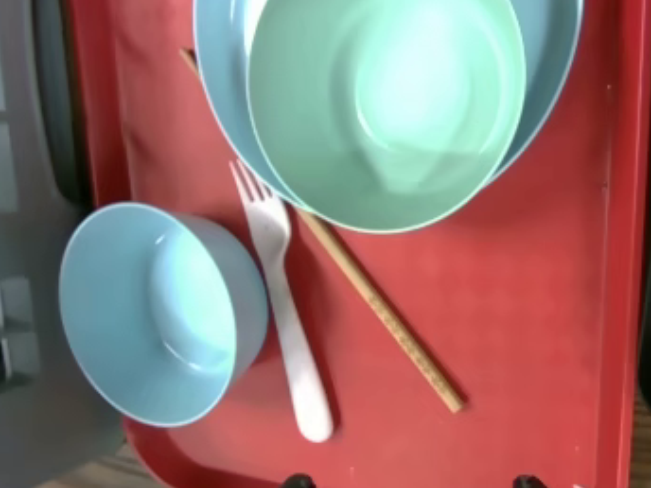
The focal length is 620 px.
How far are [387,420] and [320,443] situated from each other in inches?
1.83

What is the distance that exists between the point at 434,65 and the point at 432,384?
154 mm

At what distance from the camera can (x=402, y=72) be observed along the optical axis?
288 millimetres

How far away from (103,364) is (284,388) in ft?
0.34

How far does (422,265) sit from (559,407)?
0.10 m

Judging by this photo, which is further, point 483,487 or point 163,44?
point 163,44

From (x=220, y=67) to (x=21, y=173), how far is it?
0.13 m

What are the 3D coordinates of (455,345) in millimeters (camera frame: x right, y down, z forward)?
(65, 51, 299)

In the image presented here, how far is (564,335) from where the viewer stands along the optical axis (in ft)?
0.89

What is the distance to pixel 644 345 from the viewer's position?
0.23 m

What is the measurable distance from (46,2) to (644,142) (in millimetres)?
318

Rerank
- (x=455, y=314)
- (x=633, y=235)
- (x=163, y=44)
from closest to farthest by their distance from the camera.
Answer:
(x=633, y=235)
(x=455, y=314)
(x=163, y=44)

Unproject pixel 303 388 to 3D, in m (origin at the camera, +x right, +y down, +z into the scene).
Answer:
(-0.011, 0.080, 0.338)

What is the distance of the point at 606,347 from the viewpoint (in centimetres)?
26.1

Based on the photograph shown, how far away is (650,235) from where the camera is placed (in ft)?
0.81

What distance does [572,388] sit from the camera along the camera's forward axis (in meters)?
0.27

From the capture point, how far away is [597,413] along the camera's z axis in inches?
10.57

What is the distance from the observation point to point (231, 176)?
349mm

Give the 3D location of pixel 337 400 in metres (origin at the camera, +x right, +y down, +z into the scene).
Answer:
(0.008, 0.086, 0.338)

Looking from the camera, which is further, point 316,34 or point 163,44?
point 163,44

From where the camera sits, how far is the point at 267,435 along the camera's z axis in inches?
14.39

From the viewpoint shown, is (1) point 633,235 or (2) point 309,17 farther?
(2) point 309,17

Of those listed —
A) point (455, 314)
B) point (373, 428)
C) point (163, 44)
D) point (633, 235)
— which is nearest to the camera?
point (633, 235)
